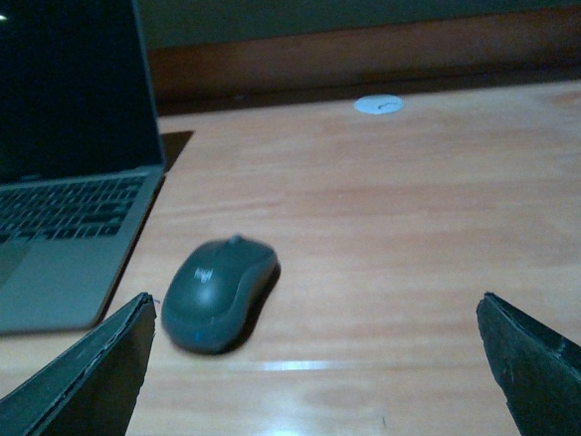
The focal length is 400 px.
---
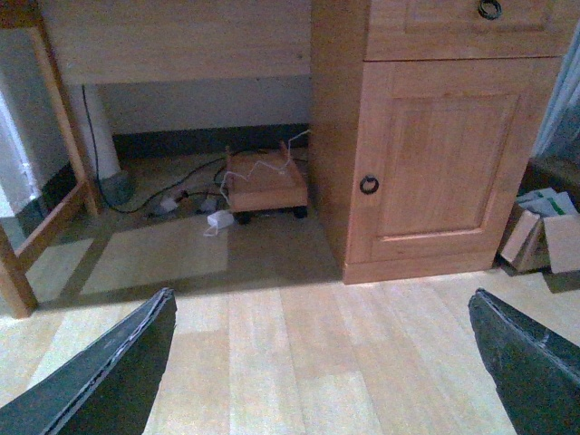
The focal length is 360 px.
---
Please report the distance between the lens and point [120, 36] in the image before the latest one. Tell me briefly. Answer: 38.5 centimetres or so.
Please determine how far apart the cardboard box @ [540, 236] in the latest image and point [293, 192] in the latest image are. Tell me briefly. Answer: That's roughly 69.9 centimetres.
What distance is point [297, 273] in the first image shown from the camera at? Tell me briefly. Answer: About 29.1 centimetres.
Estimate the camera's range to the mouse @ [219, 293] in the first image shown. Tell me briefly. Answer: About 23.2 centimetres from the camera.
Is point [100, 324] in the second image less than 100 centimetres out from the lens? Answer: Yes.
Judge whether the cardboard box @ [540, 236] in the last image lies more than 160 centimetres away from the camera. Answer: No.
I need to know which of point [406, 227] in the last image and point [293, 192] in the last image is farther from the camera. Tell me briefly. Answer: I'd go with point [293, 192] in the last image.
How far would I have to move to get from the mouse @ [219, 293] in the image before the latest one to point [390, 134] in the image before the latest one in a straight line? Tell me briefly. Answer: It comes to 32.7 centimetres.
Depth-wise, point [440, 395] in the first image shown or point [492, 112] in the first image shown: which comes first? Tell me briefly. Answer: Point [440, 395] in the first image shown is closer to the camera.
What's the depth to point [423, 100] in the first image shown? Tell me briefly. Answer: It's roughly 55.7 centimetres from the lens.
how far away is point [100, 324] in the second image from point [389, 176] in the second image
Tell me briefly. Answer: It's about 74.3 centimetres.
